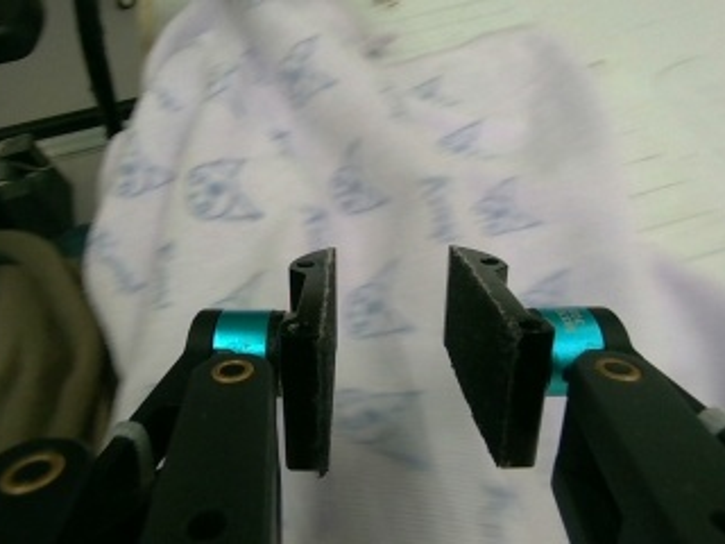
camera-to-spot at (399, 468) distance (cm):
16.5
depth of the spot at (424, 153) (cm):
25.5
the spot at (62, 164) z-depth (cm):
123.1
